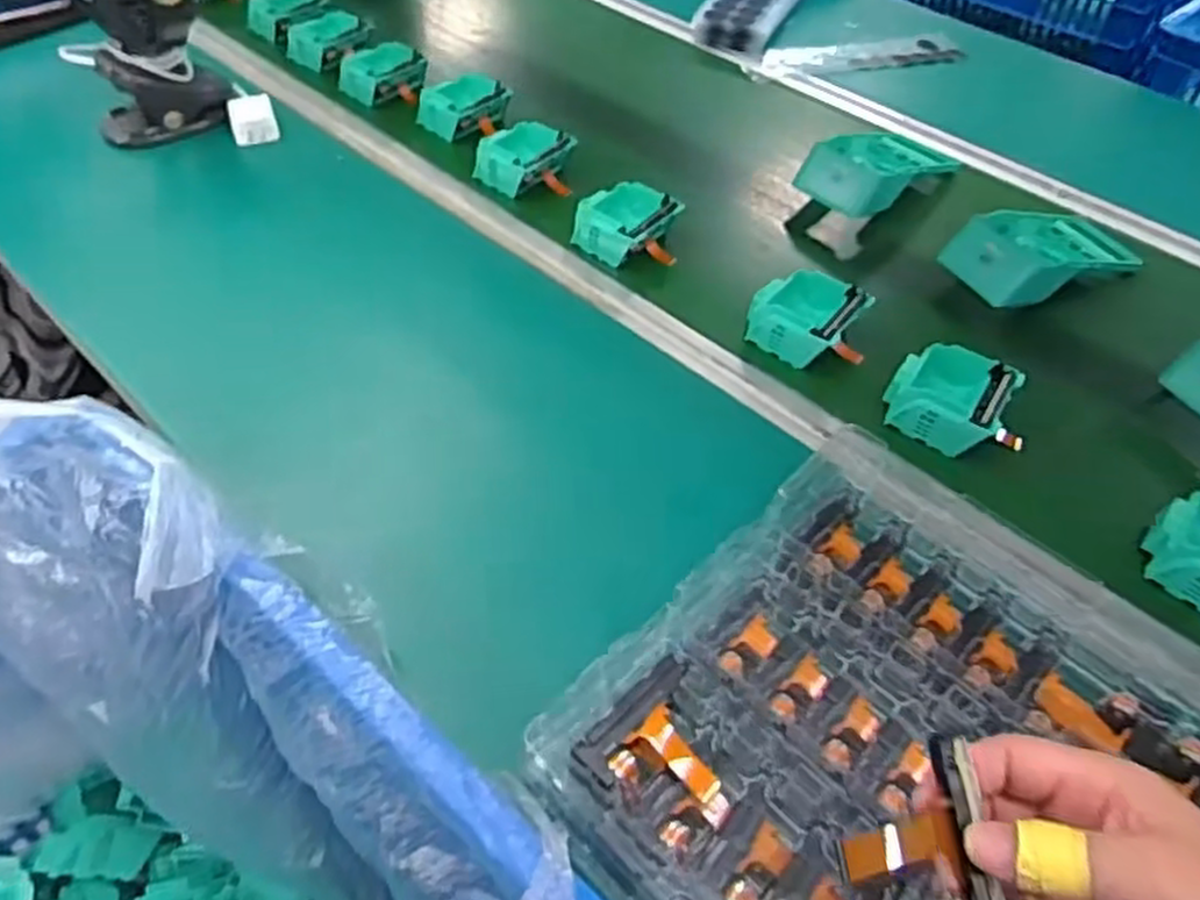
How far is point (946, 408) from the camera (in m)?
0.63
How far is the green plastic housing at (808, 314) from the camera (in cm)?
70.4
